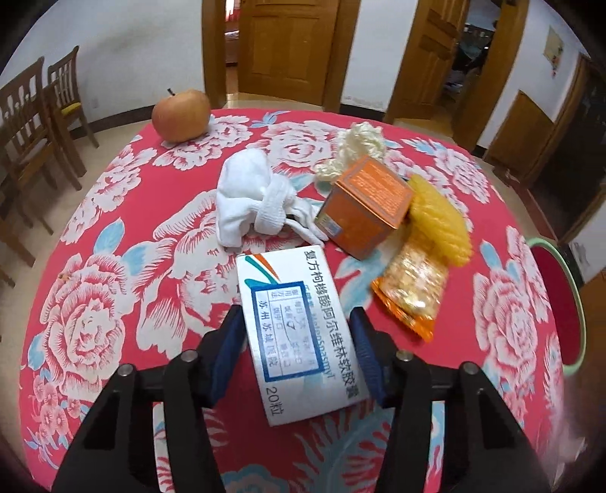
Find the distance between the orange snack wrapper at (412, 291) and the crumpled white cloth at (252, 200). (Unit: cm) Tell me briefly.
Answer: Looks like 11.2 centimeters.
Need the farther of pixel (374, 258) and the crumpled white cloth at (252, 200) from the camera. Tell me briefly.
Answer: The more distant is pixel (374, 258).
What's the depth of the orange carton at (364, 206) in this frame, in cm? Tell me briefly.
Answer: It's 12.4 centimeters away.
Length of the straight line joining the orange carton at (364, 206) and pixel (472, 266), in cm? Tell me briefly.
Answer: approx 13.5 centimeters
